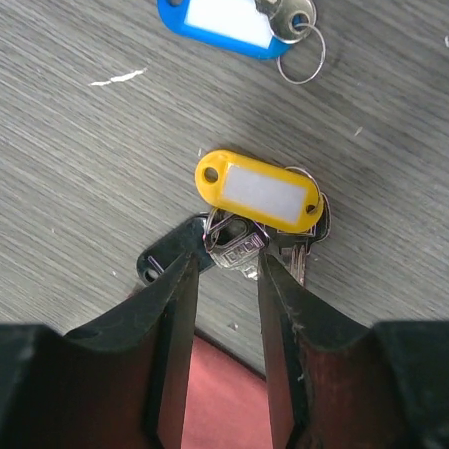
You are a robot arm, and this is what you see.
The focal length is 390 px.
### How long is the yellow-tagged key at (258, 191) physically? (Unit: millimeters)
~49 millimeters

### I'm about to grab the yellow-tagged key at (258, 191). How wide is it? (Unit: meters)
~0.022 meters

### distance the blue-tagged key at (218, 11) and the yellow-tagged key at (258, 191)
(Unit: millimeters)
~61 millimeters

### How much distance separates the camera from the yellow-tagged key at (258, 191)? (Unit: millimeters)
~141 millimeters

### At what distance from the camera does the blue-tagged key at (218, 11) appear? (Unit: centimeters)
~12.6 centimeters

